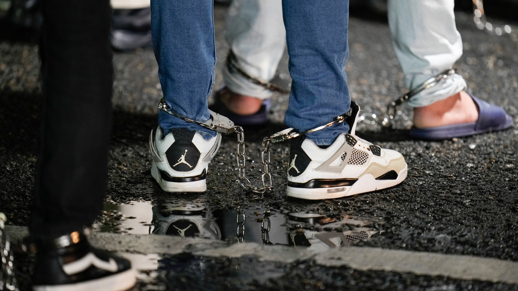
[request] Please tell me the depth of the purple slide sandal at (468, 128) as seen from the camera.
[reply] 1.98 m
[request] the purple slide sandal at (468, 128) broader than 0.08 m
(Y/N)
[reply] Y
